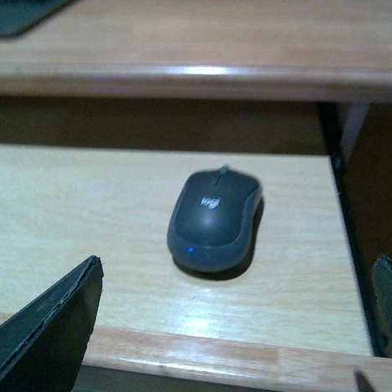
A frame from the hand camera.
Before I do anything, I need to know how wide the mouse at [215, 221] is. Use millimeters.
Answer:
59 mm.
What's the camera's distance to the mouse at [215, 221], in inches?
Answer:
8.7 in.
